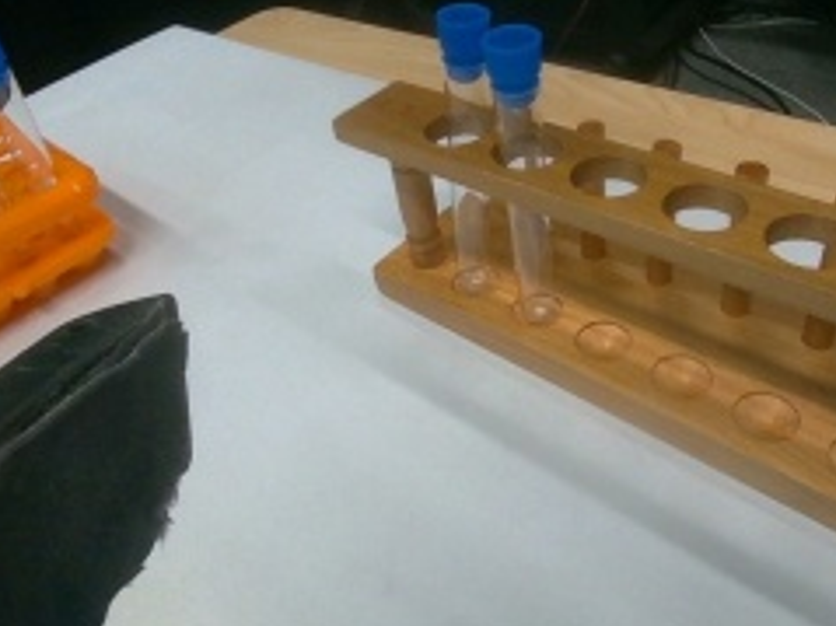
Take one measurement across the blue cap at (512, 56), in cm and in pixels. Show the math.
True span ≈ 2.2 cm
Edge pixels: (512, 26), (512, 103)
Apparent span = 103 - 26 = 77 px
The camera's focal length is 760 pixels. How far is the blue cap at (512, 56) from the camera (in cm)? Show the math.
Depth = focal length × true span / apparent span = 760 × 2.2 / 77 = 21.7 cm
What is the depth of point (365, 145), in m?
0.27
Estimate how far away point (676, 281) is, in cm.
29.0
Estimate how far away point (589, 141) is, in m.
0.24
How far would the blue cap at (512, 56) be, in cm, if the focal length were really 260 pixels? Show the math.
Depth = focal length × true span / apparent span = 260 × 2.2 / 77 = 7.4 cm
